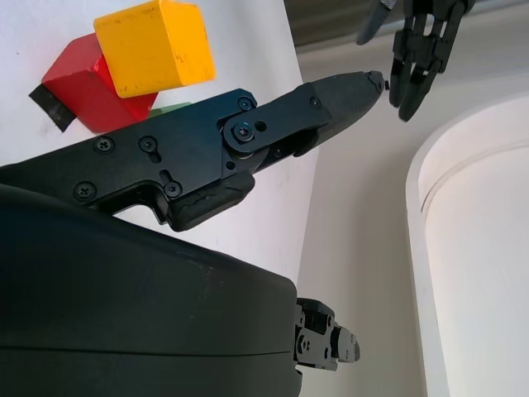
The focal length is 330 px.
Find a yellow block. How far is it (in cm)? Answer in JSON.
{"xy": [153, 41], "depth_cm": 18.9}
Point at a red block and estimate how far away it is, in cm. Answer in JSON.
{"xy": [78, 78], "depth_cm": 20.4}
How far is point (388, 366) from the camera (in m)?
0.568
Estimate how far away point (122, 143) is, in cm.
7.4
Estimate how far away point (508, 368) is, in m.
0.510
